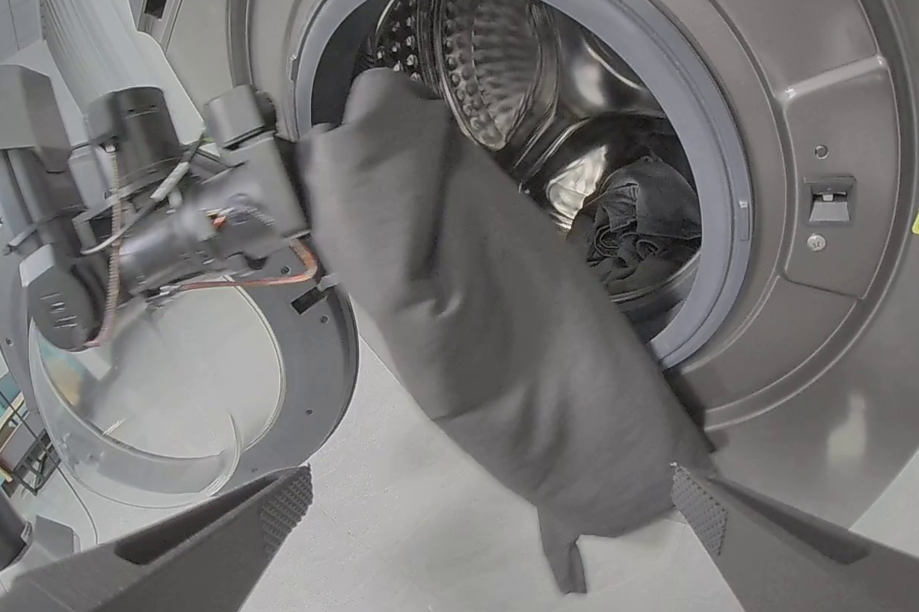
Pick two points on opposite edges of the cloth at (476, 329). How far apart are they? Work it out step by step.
Actual size ≈ 11.9 cm
Endpoints: (404, 385), (576, 253)
Apparent size = √((576 − 404)² + (385 − 253)²) = 217 px
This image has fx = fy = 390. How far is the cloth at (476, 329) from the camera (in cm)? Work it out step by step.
Depth = focal length × actual size / apparent size = 390 × 11.9 / 217 = 21.4 cm
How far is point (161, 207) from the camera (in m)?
0.178
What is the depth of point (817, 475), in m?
0.224
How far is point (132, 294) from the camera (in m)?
0.182
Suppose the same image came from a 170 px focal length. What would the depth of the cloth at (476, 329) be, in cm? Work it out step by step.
Depth = focal length × actual size / apparent size = 170 × 11.9 / 217 = 9.3 cm
